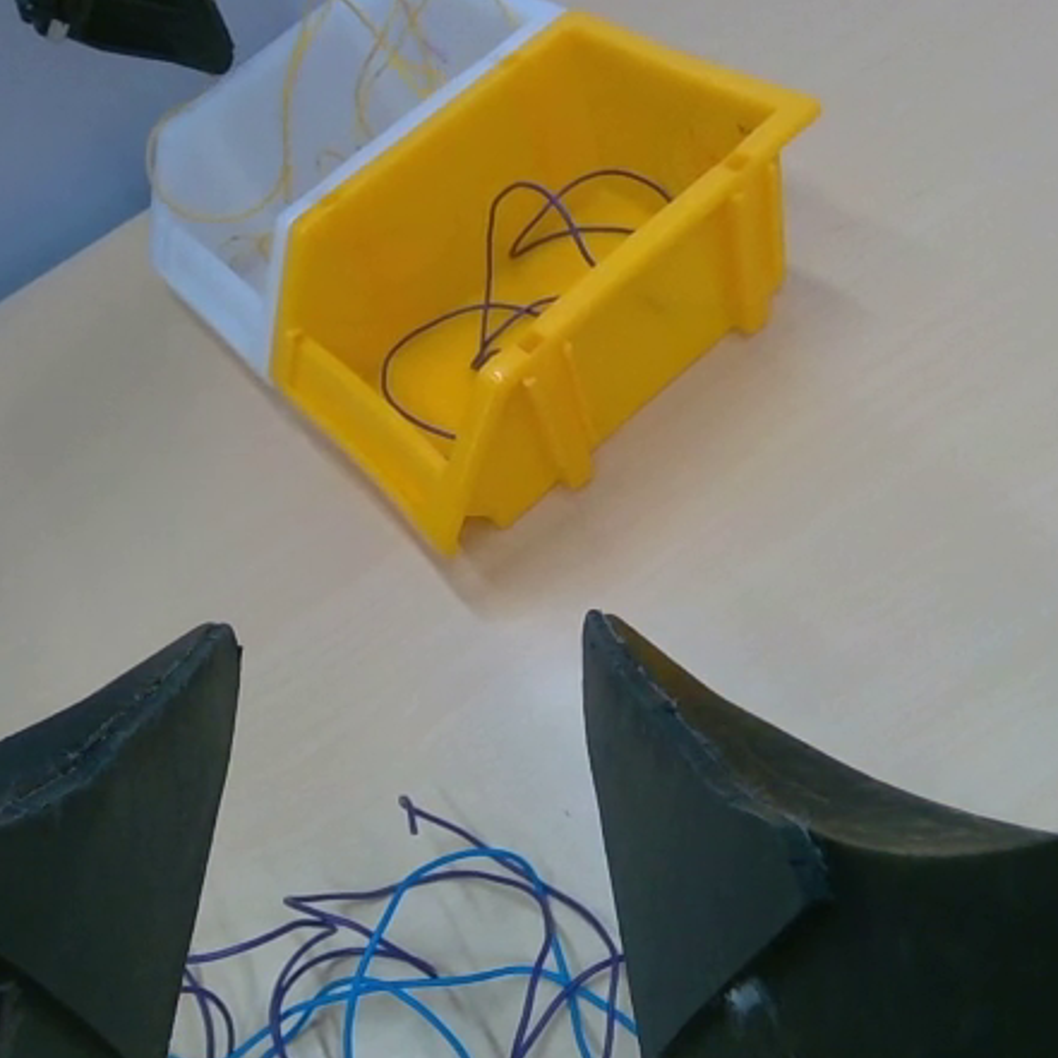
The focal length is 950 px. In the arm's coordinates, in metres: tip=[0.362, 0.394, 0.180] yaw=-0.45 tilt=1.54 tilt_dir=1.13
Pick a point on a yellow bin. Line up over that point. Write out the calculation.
Yellow bin: pixel (466, 425)
Going straight down, the gripper lands at: (581, 905)
Error right in the image ~ -0.009 m
Error up in the image ~ 0.120 m
Image right, in the arm's axes = (cos(yaw), sin(yaw)) = (cos(-0.45), sin(-0.45)) = (0.900, -0.435)
Image up, in the arm's axes = (-sin(yaw), cos(yaw)) = (0.435, 0.900)
Move = error right * image right + error up * image up = -0.009 * (0.900, -0.435) + 0.120 * (0.435, 0.900) = (0.044, 0.112) m
New position = tip + move = (0.362, 0.394) + (0.044, 0.112) = (0.406, 0.506) m
Length of the move = sqrt(0.044**2 + 0.112**2) = 0.120 m
Lined up before the move (within 0.02 m)? 0.120 >= 0.02, so no
